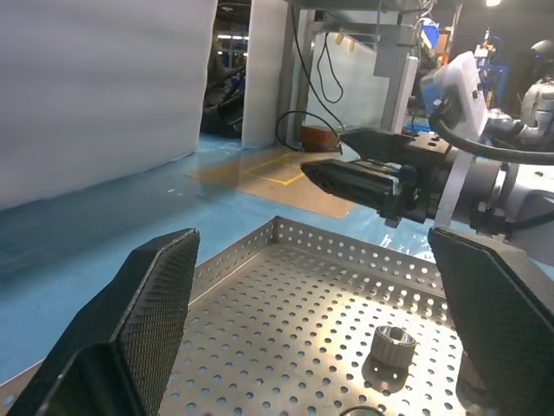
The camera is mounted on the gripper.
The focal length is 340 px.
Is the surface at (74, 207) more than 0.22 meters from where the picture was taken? yes
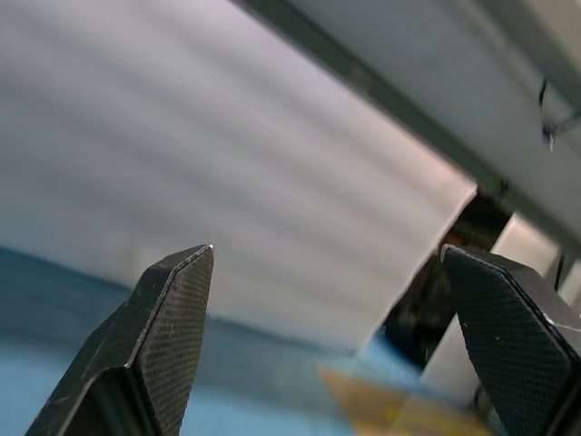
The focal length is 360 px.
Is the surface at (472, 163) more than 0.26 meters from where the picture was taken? yes
